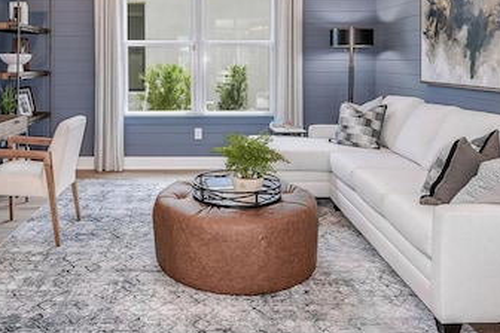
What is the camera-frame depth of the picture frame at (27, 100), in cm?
546.5
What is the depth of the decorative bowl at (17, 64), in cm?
515.2
